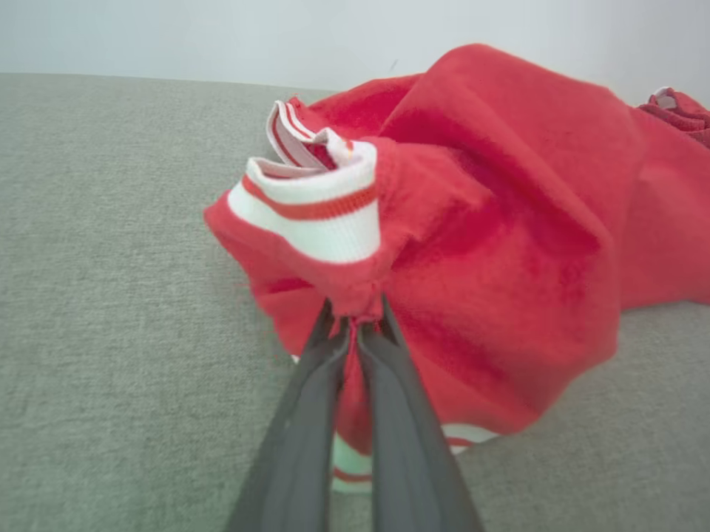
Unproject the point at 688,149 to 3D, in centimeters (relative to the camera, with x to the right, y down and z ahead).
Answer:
(20.1, -7.0, 21.0)

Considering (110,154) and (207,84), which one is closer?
(110,154)

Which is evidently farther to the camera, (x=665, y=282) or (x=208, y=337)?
(x=665, y=282)

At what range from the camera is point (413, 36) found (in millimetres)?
517

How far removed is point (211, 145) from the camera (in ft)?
0.745

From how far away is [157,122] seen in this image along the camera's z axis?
241 millimetres

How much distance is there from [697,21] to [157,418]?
3.037 ft

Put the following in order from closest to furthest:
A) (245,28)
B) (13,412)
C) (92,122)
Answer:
(13,412)
(92,122)
(245,28)

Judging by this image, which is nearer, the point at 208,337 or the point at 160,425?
the point at 160,425

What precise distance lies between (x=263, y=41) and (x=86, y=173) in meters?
0.385

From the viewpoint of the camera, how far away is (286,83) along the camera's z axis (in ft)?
1.698

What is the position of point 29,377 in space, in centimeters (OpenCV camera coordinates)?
(-11.2, 3.9, 11.4)

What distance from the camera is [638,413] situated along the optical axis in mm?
152

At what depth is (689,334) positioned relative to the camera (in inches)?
7.42

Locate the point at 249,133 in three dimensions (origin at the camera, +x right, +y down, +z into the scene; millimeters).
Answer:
(-73, -92, 248)

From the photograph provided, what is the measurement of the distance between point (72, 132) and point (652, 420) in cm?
35.2

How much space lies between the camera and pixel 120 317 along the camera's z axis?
5.29 inches

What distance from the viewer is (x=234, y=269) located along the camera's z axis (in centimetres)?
16.0

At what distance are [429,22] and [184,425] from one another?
1.924 feet

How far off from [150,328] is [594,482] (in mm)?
182

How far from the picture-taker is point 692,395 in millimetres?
163

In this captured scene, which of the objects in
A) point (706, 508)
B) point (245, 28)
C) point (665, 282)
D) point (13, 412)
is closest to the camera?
point (13, 412)

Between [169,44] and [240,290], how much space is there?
0.464m
